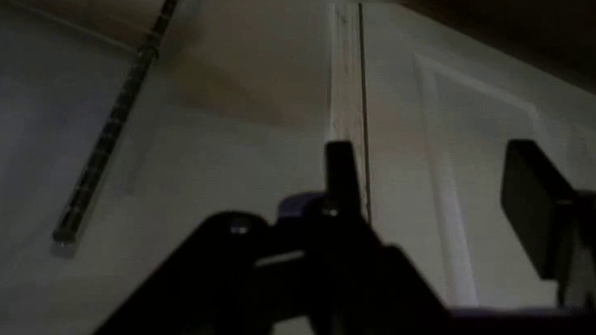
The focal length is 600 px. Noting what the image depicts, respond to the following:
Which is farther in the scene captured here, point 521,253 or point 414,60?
point 414,60

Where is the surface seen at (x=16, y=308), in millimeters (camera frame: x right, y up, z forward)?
(-234, -117, 523)

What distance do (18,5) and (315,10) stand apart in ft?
1.647

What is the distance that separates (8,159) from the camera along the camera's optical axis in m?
0.611

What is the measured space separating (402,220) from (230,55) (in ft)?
1.119

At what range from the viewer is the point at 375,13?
1.169 m

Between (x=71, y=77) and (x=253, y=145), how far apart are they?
0.232 meters

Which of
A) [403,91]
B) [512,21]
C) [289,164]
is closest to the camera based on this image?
[289,164]

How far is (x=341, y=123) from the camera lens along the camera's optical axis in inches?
34.93

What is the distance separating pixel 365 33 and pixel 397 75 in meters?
0.113

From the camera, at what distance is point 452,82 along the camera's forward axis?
3.682 feet

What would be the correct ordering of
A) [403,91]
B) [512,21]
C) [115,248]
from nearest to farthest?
[115,248]
[403,91]
[512,21]

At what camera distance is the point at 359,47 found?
3.462 feet

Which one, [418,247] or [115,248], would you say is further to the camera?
[418,247]

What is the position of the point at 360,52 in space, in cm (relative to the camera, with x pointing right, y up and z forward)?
(11.2, 20.4, 104.6)

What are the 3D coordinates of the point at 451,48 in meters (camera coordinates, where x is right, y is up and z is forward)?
(0.321, 0.248, 1.222)

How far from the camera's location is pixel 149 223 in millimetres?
635

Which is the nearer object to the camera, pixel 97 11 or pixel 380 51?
pixel 97 11

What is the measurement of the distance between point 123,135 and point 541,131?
0.822 metres

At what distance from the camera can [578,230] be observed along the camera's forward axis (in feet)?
0.397

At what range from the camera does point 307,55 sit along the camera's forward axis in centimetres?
96.5

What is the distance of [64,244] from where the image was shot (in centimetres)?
57.8

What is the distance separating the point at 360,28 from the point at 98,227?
0.672m
